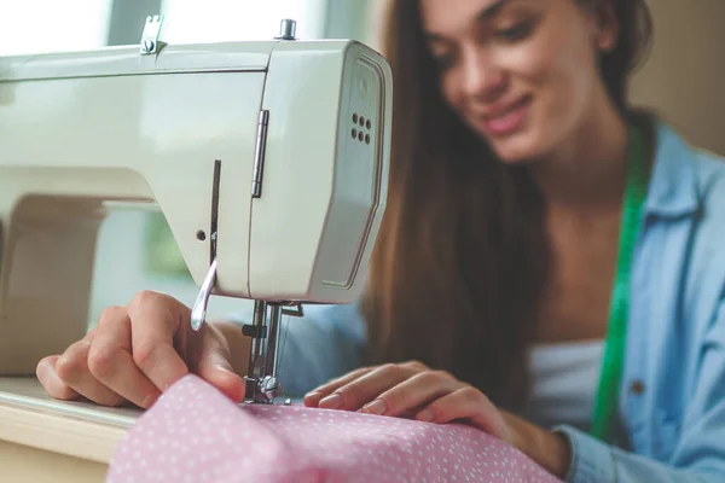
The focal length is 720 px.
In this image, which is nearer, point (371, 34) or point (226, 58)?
point (226, 58)

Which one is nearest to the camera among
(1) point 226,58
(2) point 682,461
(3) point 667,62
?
(1) point 226,58

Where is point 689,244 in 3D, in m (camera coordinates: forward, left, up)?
(1.17, -0.53, 0.00)

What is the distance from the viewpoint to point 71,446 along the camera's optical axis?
0.52 meters

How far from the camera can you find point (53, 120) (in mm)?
701

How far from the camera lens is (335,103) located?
1.92 ft

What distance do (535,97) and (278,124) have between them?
2.54 feet

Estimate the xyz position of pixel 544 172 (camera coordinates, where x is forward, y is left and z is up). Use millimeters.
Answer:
(1362, -346, 132)

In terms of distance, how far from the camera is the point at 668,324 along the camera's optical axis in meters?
1.15

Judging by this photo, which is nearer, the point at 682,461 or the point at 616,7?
the point at 682,461

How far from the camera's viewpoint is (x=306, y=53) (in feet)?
1.99

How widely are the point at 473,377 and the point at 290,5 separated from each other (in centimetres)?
81

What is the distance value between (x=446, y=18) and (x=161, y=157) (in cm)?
82

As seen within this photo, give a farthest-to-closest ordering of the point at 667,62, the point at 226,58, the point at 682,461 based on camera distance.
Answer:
1. the point at 667,62
2. the point at 682,461
3. the point at 226,58

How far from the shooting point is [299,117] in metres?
0.59

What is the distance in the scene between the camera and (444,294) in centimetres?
138

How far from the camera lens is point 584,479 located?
0.82m

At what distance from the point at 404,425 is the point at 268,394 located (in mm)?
153

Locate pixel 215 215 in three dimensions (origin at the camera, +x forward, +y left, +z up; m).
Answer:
(0.62, 0.13, 0.02)

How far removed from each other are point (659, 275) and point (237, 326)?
71 centimetres

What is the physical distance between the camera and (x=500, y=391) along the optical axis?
1324 millimetres

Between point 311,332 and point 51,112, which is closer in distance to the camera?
point 51,112

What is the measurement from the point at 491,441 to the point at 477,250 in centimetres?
84
